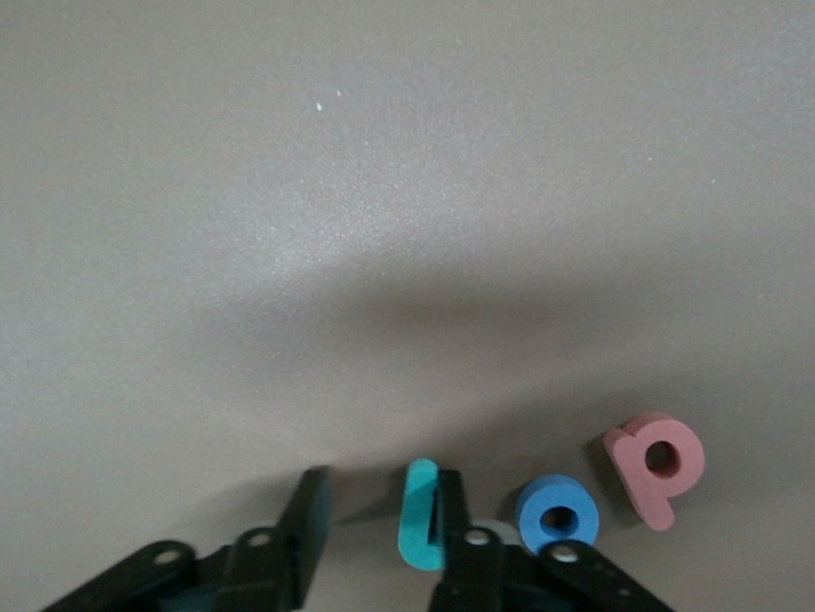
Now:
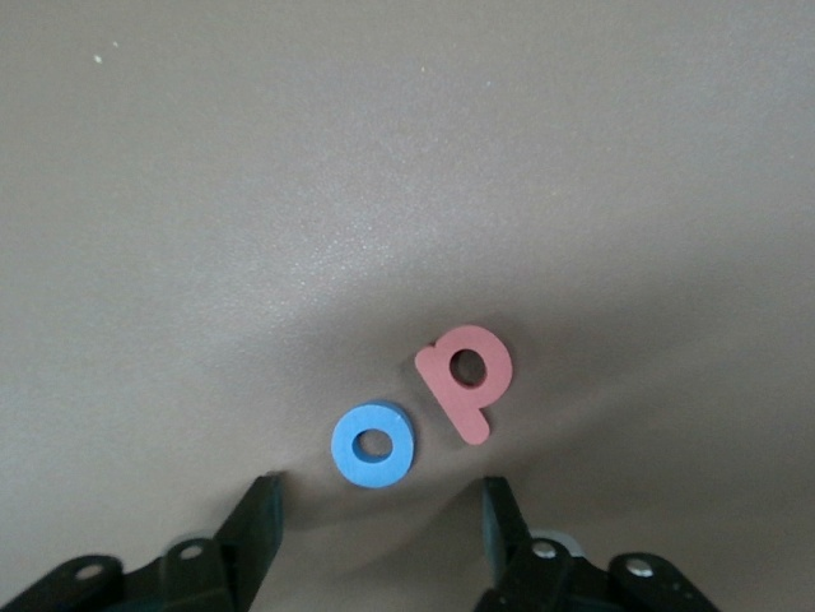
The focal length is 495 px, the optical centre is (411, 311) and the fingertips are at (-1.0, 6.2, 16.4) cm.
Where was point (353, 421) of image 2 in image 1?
[545, 497]
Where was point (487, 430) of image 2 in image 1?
[672, 519]
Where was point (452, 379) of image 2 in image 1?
[646, 468]
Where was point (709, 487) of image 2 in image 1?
out of view
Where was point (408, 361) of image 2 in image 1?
[596, 440]
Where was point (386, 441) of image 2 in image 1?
[573, 518]
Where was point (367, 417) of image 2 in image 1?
[558, 495]
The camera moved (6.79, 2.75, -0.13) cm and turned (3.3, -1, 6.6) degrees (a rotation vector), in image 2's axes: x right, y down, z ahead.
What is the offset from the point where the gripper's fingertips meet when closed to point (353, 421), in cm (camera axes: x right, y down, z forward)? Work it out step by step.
In image 1: (545, 497)
Lens distortion: small
Corrected for the turn = (545, 497) rotated by (-3.3, 1, -6.6) degrees = (580, 514)
Parallax in x = 580 - 353 = 227 px
Pixels from centre = 580 - 411 = 169 px
Depth = (focal length · move right - pixels from centre · move ahead) / parallax = (495 · 6.79 - 169 · (-0.13)) / 227 = (3361.05 - (-21.97)) / 227 = 3383.02 / 227 = 14.9 cm
Right of the camera = (x - centre x) · depth / focal length = (353 - 411) · 14.9 / 495 = -1.7 cm
Down from the camera = (y - centre y) · depth / focal length = (421 - 311) · 14.9 / 495 = 3.3 cm
From the fingertips = (right, down, depth) - fingertips = (-1.7, 3.3, 14.9) - (-1.0, 6.2, 16.4) = (-0.7, -2.9, -1.5) cm
If I closed now, would that point be between the fingertips? no
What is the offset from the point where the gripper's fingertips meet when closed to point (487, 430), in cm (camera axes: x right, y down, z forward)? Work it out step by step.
In image 1: (672, 519)
Lens distortion: small
Corrected for the turn = (672, 519) rotated by (-3.3, 1, -6.6) degrees = (715, 522)
Parallax in x = 715 - 487 = 228 px
Pixels from centre = 715 - 411 = 304 px
Depth = (focal length · move right - pixels from centre · move ahead) / parallax = (495 · 6.79 - 304 · (-0.13)) / 228 = (3361.05 - (-39.52)) / 228 = 3400.57 / 228 = 14.9 cm
Right of the camera = (x - centre x) · depth / focal length = (487 - 411) · 14.9 / 495 = 2.3 cm
Down from the camera = (y - centre y) · depth / focal length = (430 - 311) · 14.9 / 495 = 3.6 cm
From the fingertips = (right, down, depth) - fingertips = (2.3, 3.6, 14.9) - (-1.0, 6.2, 16.4) = (3.3, -2.6, -1.5) cm
If I closed now, would that point be between the fingertips? no
